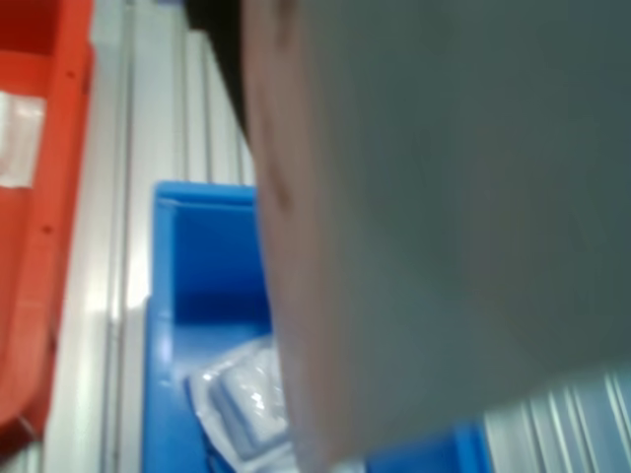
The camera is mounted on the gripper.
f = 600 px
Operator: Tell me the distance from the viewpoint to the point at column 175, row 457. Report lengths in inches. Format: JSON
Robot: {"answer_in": 13.8}
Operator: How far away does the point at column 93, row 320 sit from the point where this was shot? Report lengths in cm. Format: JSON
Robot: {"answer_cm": 37.2}
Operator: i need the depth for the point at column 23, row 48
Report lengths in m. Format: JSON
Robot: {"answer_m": 0.436}
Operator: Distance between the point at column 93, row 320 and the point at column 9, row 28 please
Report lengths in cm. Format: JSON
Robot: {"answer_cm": 21.6}
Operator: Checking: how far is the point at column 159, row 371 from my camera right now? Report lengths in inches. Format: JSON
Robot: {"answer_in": 9.9}
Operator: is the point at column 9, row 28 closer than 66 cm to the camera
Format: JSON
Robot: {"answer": true}
